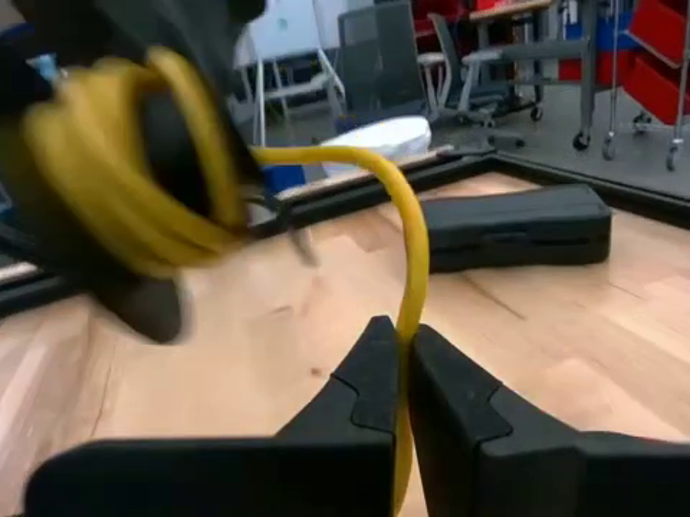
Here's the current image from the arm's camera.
The straight-line distance between the surface at x=467, y=85 and the surface at x=637, y=490 is 3.51m.
The camera's distance to the surface at x=459, y=45 is greater than its distance to the surface at x=637, y=490 by 3.43m.
Between the surface at x=647, y=247 and the surface at x=467, y=85, the more distant from the lens is the surface at x=467, y=85.
From the viewpoint of this photo, the surface at x=650, y=467 is 0.03m away.
From the viewpoint of this photo, the surface at x=630, y=266 is 0.33m away.
The distance from the camera to the surface at x=269, y=368 is 0.31m.
